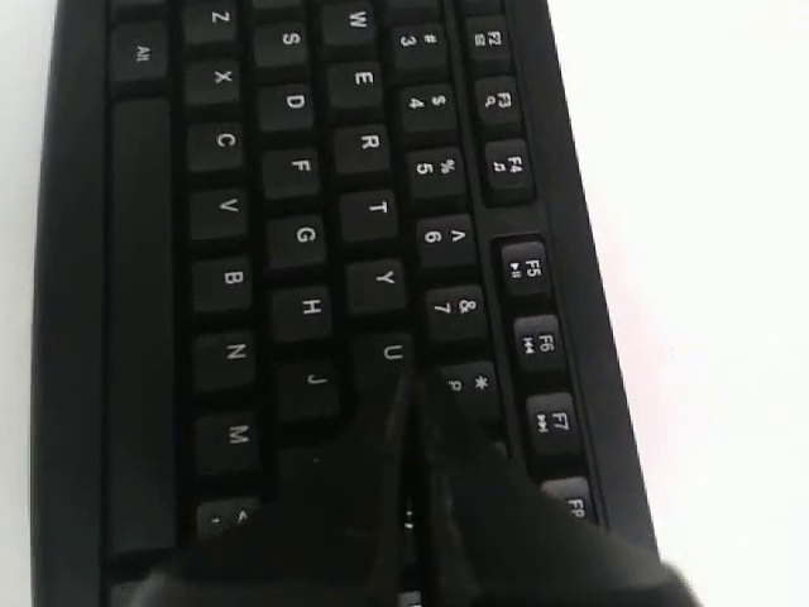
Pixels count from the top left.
In the wrist camera image, does the gripper need to move up or down to point straight at the keyboard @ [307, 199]?
Answer: Up, in the image.
Along the gripper's forward direction, how far do the fingertips have left to the keyboard? Answer in m. Roughly is fine.
Answer: About 0.06 meters along the axis.
If the gripper were to line up with the keyboard, would it shift left or right?
Answer: From what I can see, left.
